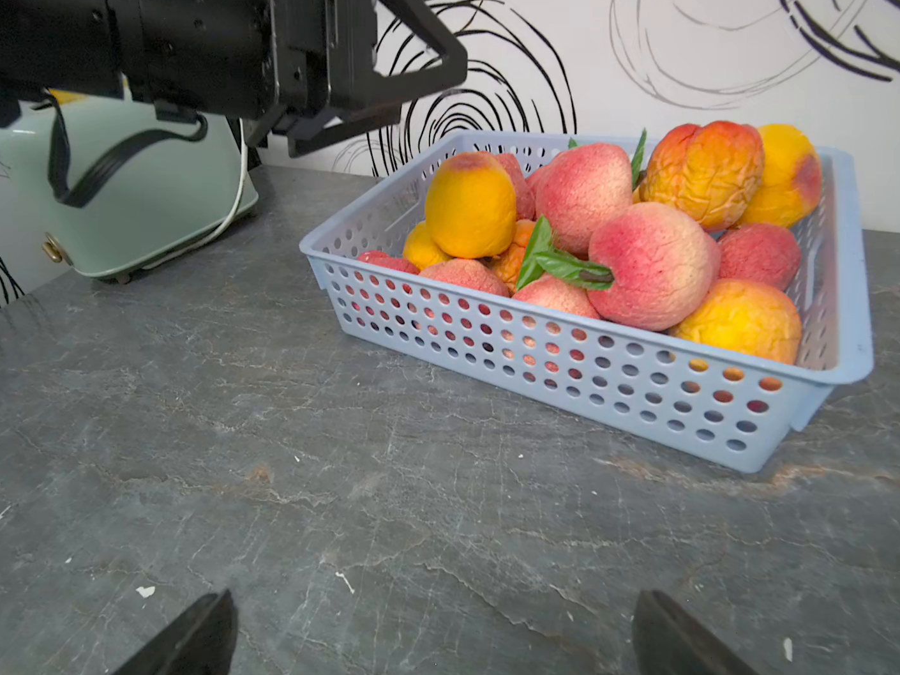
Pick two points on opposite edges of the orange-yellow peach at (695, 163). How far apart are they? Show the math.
True size ≈ 6.6 cm
Edges: (657, 145), (754, 191)
Apparent size = √((754 − 657)² + (191 − 145)²) = 107 px
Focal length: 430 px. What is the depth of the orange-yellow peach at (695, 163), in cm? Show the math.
Distance from the camera = focal length × true size / apparent size = 430 × 6.6 / 107 = 26.5 cm
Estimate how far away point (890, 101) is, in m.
0.370
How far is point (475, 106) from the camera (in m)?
0.556
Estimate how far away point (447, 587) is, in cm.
22.3
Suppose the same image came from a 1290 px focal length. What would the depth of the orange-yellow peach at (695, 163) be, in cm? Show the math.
Distance from the camera = focal length × true size / apparent size = 1290 × 6.6 / 107 = 79.6 cm
